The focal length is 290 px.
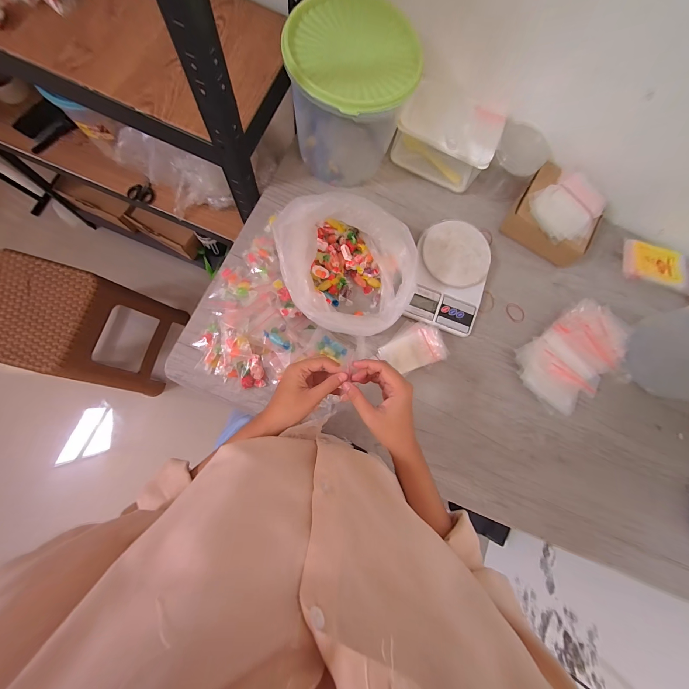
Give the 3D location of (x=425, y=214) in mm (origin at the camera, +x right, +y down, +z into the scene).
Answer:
(170, -274, 612)

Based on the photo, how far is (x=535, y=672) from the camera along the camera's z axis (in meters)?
0.181

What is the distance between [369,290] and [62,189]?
135.6 cm

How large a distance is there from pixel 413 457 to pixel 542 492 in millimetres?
370

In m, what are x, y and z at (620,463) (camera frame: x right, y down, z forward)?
(0.534, 0.229, 0.559)

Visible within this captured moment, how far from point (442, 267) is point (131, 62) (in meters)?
0.647

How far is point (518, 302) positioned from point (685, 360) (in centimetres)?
33.4

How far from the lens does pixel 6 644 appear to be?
0.160m

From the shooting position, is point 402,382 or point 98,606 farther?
point 402,382

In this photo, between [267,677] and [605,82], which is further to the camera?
[605,82]

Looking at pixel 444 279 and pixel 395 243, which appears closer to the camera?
pixel 395 243

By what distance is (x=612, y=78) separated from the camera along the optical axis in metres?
0.521

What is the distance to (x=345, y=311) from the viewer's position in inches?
21.41

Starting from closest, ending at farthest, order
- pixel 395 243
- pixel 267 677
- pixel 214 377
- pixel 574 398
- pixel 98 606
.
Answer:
1. pixel 267 677
2. pixel 98 606
3. pixel 395 243
4. pixel 214 377
5. pixel 574 398

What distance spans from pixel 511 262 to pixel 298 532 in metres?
0.614

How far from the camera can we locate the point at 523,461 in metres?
0.525

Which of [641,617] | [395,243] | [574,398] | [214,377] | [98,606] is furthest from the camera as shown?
[641,617]

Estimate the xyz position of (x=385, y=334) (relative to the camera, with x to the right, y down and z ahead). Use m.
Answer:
(0.076, -0.018, 0.538)

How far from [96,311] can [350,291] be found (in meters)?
0.737

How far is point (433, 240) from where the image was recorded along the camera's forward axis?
0.552 m

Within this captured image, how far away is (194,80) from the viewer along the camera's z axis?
37.5 cm

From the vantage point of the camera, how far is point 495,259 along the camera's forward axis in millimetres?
602

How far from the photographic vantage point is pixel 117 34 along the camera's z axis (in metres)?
0.506
